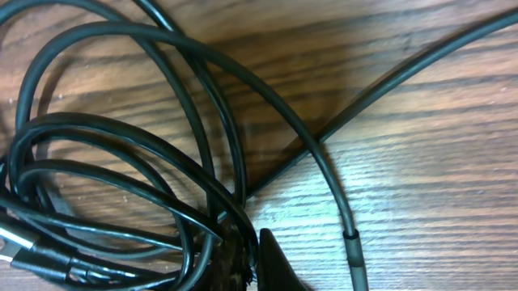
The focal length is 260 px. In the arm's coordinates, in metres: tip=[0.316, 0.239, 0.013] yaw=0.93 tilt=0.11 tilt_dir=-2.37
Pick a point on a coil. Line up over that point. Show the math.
Coil: pixel (121, 153)
Spot straight below the gripper: (261, 206)
Offset right in the image ≈ -0.057 m
Offset up in the image ≈ 0.024 m
Image right, in the arm's axes = (cos(yaw), sin(yaw)) = (cos(0.93), sin(0.93)) = (0.598, 0.802)
Image up, in the arm's axes = (-sin(yaw), cos(yaw)) = (-0.802, 0.598)
Move = offset right × image right + offset up × image up = -0.057 × (0.598, 0.802) + 0.024 × (-0.802, 0.598) = (-0.053, -0.031) m
New position = tip + move = (0.316, 0.239) + (-0.053, -0.031) = (0.263, 0.208) m
Distance to move = √((-0.053)² + (-0.031)²) = 0.061 m
Lined up before the move (within 0.02 m)? 0.061 ≥ 0.02, so no
